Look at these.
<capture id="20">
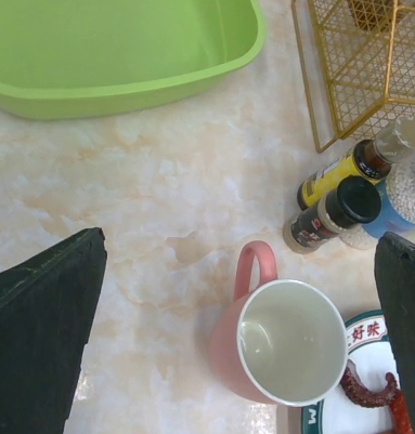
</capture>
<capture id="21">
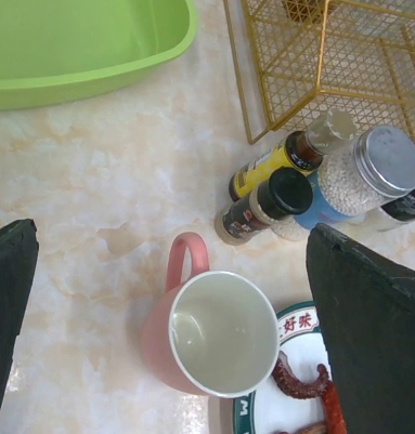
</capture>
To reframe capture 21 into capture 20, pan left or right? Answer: Left.
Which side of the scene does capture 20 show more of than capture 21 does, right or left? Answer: Left.
